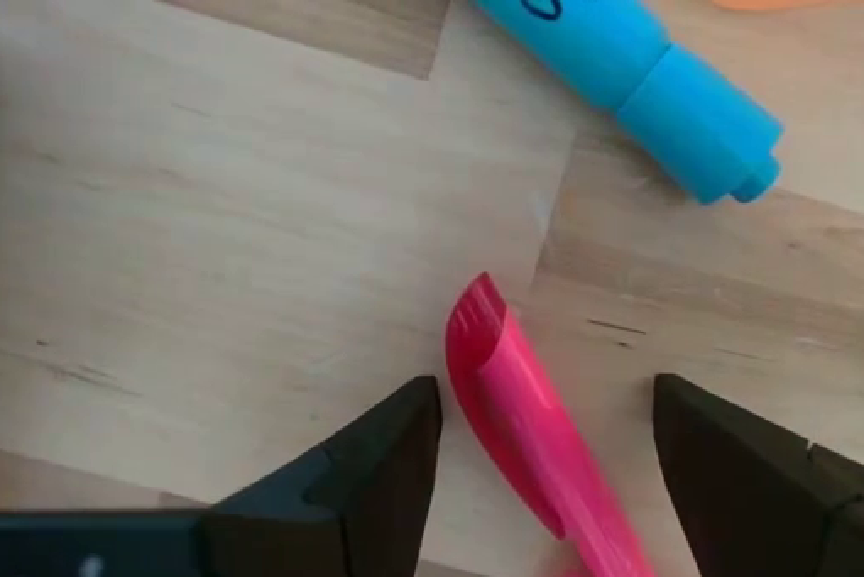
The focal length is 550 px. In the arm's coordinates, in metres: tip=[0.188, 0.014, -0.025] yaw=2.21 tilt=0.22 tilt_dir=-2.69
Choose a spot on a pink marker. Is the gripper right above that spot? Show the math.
Pink marker: pixel (521, 422)
Going straight down, the gripper lands at: (550, 405)
Offset right in the image ≈ -0.007 m
Offset up in the image ≈ 0.000 m
Image right, in the arm's axes = (cos(yaw), sin(yaw)) = (cos(2.21), sin(2.21)) = (-0.597, 0.803)
Image up, in the arm's axes = (-sin(yaw), cos(yaw)) = (-0.803, -0.597)
Move = offset right × image right + offset up × image up = -0.007 × (-0.597, 0.803) + 0.000 × (-0.803, -0.597) = (0.004, -0.006) m
New position = tip + move = (0.188, 0.014) + (0.004, -0.006) = (0.192, 0.008) m
Length of the move = √(0.004² + (-0.006)²) = 0.007 m
Lined up (within 0.02 m)? 0.007 < 0.02, so yes
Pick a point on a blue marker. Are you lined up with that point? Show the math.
Blue marker: pixel (648, 76)
Going straight down, the gripper lands at: (550, 405)
Offset right in the image ≈ 0.012 m
Offset up in the image ≈ 0.057 m
Image right, in the arm's axes = (cos(yaw), sin(yaw)) = (cos(2.21), sin(2.21)) = (-0.597, 0.803)
Image up, in the arm's axes = (-sin(yaw), cos(yaw)) = (-0.803, -0.597)
Move = offset right × image right + offset up × image up = 0.012 × (-0.597, 0.803) + 0.057 × (-0.803, -0.597) = (-0.053, -0.024) m
New position = tip + move = (0.188, 0.014) + (-0.053, -0.024) = (0.135, -0.010) m
Length of the move = √((-0.053)² + (-0.024)²) = 0.058 m
Lined up (within 0.02 m)? 0.058 ≥ 0.02, so no
